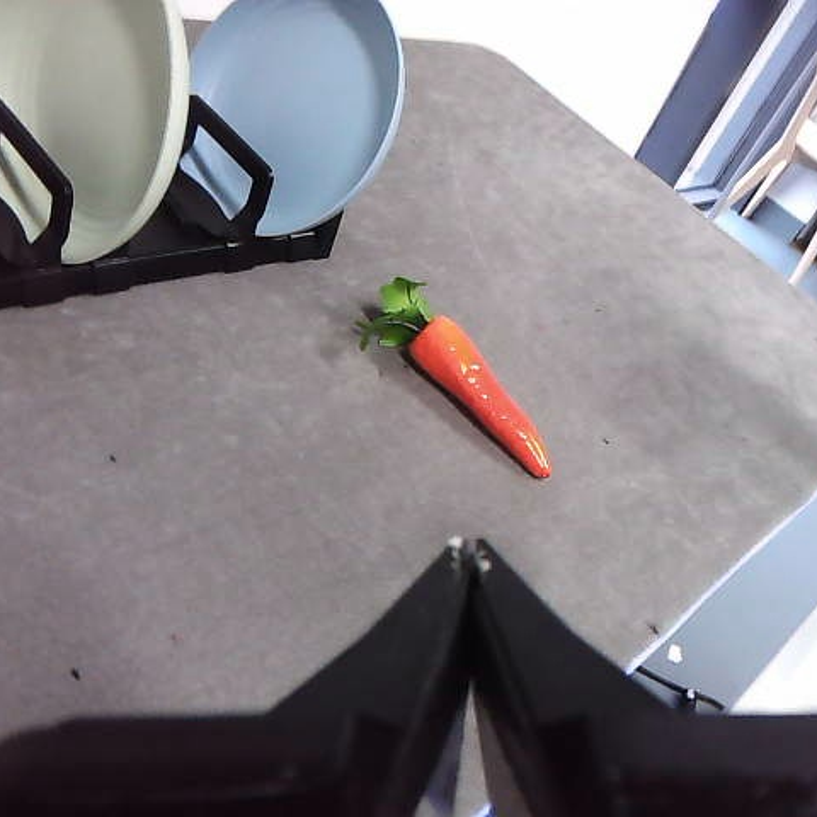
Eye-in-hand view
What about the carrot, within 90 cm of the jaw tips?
Yes
